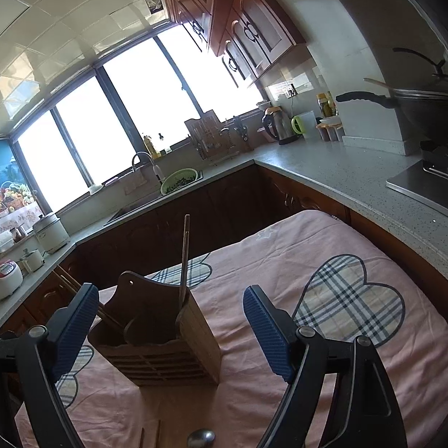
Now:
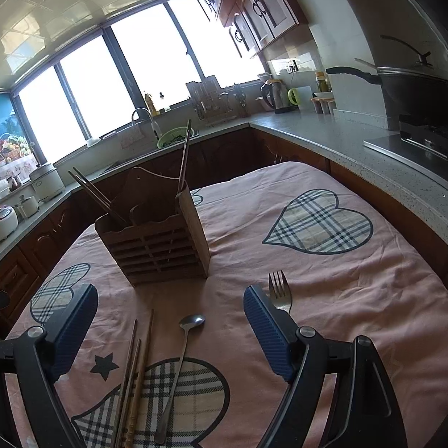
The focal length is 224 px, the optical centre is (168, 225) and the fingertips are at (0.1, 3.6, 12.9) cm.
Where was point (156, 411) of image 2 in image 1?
out of view
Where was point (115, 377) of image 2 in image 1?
out of view
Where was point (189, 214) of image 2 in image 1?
[194, 331]
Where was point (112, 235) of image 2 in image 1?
[108, 349]
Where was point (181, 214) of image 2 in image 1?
[182, 339]
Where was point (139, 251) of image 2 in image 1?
[140, 364]
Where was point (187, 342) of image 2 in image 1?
out of view
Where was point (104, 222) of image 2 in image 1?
[99, 332]
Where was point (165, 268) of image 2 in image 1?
[171, 378]
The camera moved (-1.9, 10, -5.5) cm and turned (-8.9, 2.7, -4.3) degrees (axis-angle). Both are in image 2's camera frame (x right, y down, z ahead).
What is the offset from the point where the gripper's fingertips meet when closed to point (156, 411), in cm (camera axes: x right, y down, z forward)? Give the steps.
In image 1: out of view, so can't triangulate
Estimated depth ≈ 17.0 cm
Right of the camera ≈ -1.3 cm
Down from the camera ≈ 19.0 cm
Offset = (right, down, depth) - fingertips = (-1.3, 19.0, 17.0) - (0.1, 3.6, 12.9) = (-1.4, 15.4, 4.1) cm
Between the fingers? no
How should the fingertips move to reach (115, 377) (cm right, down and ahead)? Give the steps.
In image 1: out of view, so can't triangulate
Estimated depth ≈ 22.1 cm
Right of the camera ≈ -6.5 cm
Down from the camera ≈ 18.6 cm
Offset = (right, down, depth) - fingertips = (-6.5, 18.6, 22.1) - (0.1, 3.6, 12.9) = (-6.6, 15.0, 9.2) cm
Between the fingers? no
